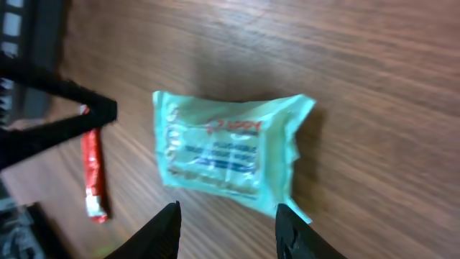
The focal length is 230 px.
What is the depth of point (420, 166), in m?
0.12
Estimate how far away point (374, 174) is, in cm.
13.2
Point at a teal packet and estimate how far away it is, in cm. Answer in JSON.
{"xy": [227, 154], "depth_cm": 15.2}
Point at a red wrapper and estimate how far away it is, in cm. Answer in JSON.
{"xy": [95, 180], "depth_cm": 26.9}
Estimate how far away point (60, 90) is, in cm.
12.9
